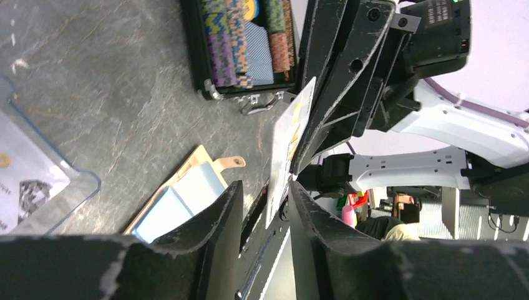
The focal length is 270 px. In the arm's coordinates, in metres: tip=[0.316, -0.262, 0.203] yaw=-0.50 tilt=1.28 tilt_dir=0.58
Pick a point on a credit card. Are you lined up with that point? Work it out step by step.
Credit card: pixel (288, 144)
Spot straight below the gripper: (90, 184)
Gap right in the picture ≈ 0.007 m
Gap up in the picture ≈ 0.022 m
Picture right, in the arm's axes = (cos(yaw), sin(yaw)) = (cos(-0.50), sin(-0.50)) = (0.878, -0.479)
Picture up, in the arm's axes = (-sin(yaw), cos(yaw)) = (0.479, 0.878)
Move = gap right × picture right + gap up × picture up = 0.007 × (0.878, -0.479) + 0.022 × (0.479, 0.878) = (0.017, 0.016) m
Goal = tip + move = (0.316, -0.262) + (0.017, 0.016) = (0.333, -0.246) m
Length of the move = √(0.017² + 0.016²) = 0.023 m
Lined up (within 0.02 m)? 0.023 ≥ 0.02, so no
